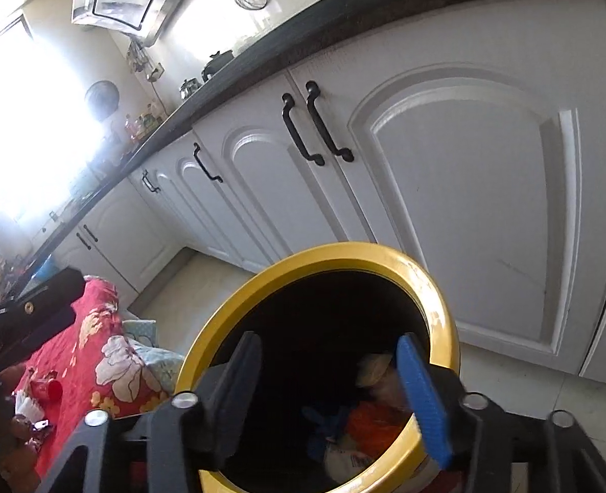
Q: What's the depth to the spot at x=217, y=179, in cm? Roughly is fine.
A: 78 cm
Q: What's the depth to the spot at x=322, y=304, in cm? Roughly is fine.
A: 36 cm
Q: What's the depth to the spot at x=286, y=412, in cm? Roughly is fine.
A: 38 cm
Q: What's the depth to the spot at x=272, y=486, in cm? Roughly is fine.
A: 23 cm
